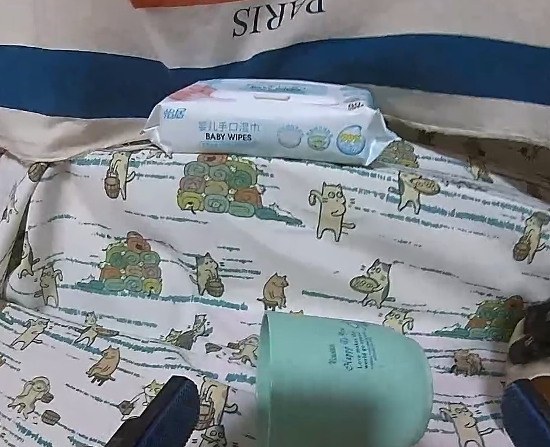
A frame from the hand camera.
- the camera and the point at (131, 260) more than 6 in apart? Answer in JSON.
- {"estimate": true}
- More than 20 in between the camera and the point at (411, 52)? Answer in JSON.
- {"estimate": false}
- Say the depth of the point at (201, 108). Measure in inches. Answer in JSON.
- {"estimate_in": 11.6}
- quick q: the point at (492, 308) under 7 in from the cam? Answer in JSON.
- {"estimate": false}
